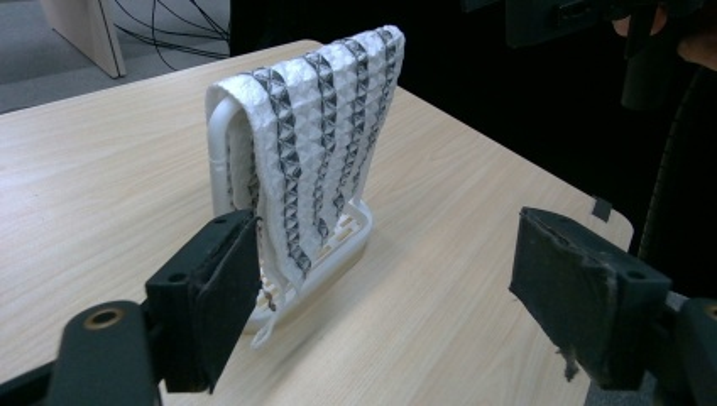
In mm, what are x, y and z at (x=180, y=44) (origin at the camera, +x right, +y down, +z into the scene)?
(-889, -789, 1815)

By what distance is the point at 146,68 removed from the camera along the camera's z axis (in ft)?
5.28

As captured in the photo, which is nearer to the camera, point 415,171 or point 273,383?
point 273,383

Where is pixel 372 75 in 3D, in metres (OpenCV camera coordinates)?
(0.009, -0.078, 0.224)

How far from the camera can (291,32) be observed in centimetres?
143.8

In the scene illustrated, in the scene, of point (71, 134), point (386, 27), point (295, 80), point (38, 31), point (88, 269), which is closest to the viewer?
point (295, 80)

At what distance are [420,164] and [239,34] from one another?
4.073 feet

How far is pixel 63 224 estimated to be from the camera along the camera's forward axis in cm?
30.8

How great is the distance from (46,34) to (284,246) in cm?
211.2

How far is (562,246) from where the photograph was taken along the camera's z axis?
0.08m

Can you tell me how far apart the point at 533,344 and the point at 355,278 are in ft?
0.55

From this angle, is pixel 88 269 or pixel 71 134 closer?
pixel 88 269

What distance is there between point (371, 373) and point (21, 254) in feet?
0.94

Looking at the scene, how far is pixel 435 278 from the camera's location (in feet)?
1.16

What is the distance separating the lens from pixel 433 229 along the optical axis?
399 millimetres

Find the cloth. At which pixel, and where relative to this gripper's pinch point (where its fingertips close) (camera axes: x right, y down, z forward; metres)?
[327,127], offset (-0.027, -0.049, 0.089)

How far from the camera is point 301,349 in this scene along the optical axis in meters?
0.28

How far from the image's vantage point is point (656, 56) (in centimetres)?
24.2
